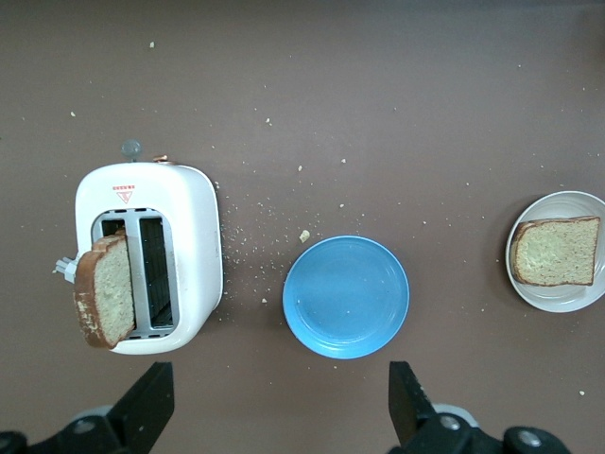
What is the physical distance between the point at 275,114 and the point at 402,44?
0.219 meters

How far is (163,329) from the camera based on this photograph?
0.418 meters

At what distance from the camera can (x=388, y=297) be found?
58.7cm

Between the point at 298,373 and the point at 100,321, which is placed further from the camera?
the point at 298,373

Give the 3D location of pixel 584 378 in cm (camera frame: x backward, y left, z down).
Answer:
(-63.4, -48.7, 25.8)

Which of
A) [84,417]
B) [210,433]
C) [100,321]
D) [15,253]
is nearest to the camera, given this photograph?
[84,417]

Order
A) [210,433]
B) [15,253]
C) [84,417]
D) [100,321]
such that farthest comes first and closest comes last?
[210,433], [15,253], [100,321], [84,417]

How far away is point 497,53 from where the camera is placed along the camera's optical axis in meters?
0.560

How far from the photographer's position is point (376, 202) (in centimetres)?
57.9

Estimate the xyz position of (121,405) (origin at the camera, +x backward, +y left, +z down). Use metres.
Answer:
(-0.116, 0.059, 0.055)

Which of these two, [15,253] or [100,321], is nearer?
[100,321]

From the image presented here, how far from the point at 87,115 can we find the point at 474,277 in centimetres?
65.4

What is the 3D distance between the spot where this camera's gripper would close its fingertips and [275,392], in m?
0.491

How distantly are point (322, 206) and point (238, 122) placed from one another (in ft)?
0.593

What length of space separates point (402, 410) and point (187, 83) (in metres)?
0.543

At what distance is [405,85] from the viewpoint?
0.559 m

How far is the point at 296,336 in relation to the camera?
0.571m

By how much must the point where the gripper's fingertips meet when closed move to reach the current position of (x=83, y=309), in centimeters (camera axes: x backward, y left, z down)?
(-17.2, 19.5, 1.1)

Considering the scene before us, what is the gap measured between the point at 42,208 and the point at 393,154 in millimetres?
545

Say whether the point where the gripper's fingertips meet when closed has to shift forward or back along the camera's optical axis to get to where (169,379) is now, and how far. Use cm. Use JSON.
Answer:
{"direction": "back", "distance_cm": 1.8}

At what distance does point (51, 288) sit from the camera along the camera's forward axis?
567 mm

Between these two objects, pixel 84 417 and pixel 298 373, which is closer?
pixel 84 417

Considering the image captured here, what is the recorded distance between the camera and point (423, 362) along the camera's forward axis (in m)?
0.615

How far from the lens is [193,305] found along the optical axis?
1.383 ft

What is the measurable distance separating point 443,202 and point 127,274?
0.466m

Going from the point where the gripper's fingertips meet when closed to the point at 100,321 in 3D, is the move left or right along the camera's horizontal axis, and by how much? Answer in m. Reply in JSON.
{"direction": "left", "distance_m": 0.185}

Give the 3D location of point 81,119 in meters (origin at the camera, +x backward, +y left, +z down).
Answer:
(-0.539, 0.332, -0.165)
